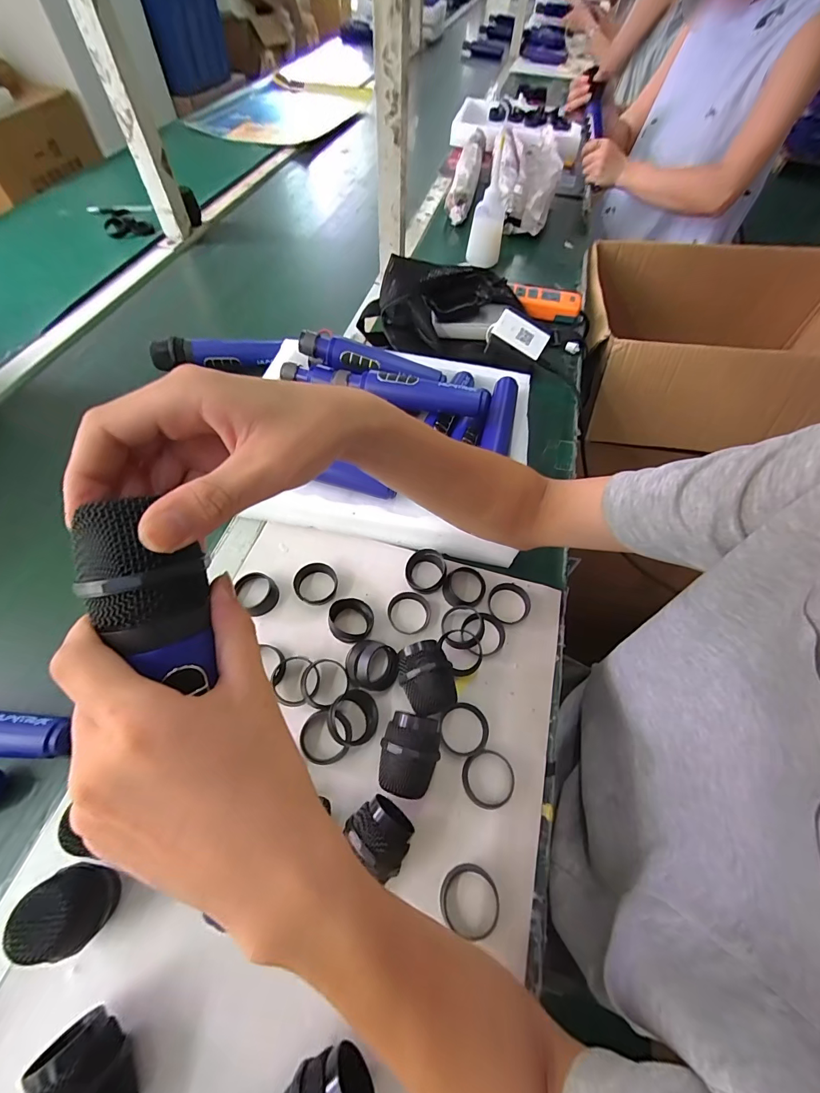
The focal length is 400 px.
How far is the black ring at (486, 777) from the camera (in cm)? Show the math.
Endpoints: (488, 748), (488, 810)
Real size ≈ 5.2 cm
Apparent size = 810 - 748 = 62 px
Distance from the camera = focal length · real size / apparent size = 400 · 5.2 / 62 = 33.5 cm
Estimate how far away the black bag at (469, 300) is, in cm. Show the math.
Endpoints: (365, 307), (579, 351)
Real size ≈ 34.0 cm
Apparent size = √((579 - 365)² + (351 - 307)²) = 218 px
Distance from the camera = focal length · real size / apparent size = 400 · 34.0 / 218 = 62.4 cm
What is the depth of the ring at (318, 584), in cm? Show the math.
Endpoints: (292, 584), (338, 584)
Real size ≈ 4.7 cm
Apparent size = 338 - 292 = 46 px
Distance from the camera = focal length · real size / apparent size = 400 · 4.7 / 46 = 40.9 cm
